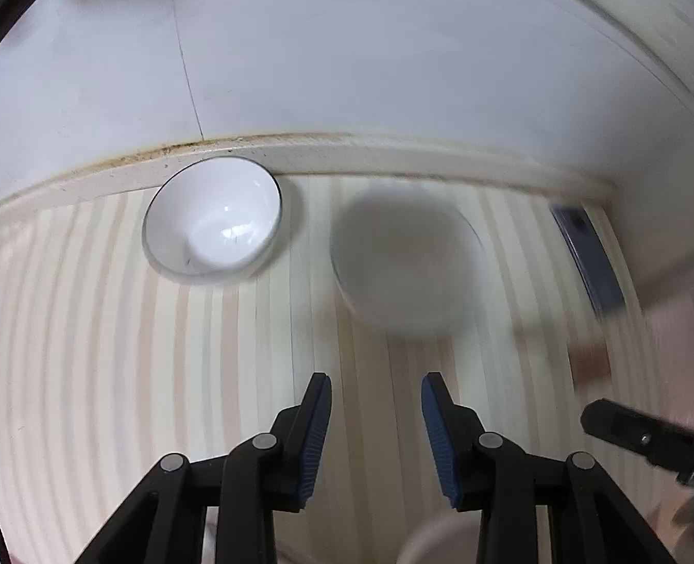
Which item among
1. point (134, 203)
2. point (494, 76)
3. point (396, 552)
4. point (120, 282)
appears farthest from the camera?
point (134, 203)

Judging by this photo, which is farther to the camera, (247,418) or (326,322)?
(326,322)

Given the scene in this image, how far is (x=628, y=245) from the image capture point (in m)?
0.352

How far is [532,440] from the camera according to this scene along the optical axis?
0.769ft

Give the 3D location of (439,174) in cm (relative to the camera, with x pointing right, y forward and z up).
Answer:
(10.1, 32.8, 12.1)

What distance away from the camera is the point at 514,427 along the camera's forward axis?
239 mm

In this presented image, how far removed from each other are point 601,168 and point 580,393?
0.308 meters

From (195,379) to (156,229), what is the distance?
124mm

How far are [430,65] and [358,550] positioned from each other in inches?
15.87

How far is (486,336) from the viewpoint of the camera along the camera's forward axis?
0.270 m

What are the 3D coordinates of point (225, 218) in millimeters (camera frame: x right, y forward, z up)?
(-114, 278, 60)

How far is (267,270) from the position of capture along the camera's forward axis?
0.888ft

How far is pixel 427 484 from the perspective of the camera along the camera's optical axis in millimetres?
214

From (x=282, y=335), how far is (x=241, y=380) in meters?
0.049

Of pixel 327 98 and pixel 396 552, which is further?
pixel 327 98

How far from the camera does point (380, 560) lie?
18.4cm

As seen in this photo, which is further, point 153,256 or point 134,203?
point 134,203

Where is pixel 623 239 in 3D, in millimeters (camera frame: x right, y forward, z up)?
(439, 361, 77)

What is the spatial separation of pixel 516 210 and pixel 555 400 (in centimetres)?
22.5

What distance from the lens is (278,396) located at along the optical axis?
232 millimetres

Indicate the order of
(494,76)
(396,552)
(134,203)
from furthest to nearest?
(134,203) > (494,76) > (396,552)

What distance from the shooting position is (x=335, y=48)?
19.6 cm

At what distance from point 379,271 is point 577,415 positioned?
0.860ft
